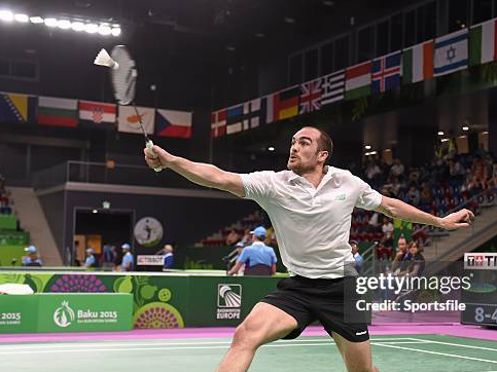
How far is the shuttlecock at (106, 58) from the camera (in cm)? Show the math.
Edge pixels: (100, 50), (116, 67)
Actual span ~ 13.9 cm
Apparent span = sqrt((116 - 100)**2 + (67 - 50)**2) = 23 px
Focal length ~ 830 px
Depth = focal length * actual span / apparent span = 830 * 13.9 / 23 = 501.6 cm
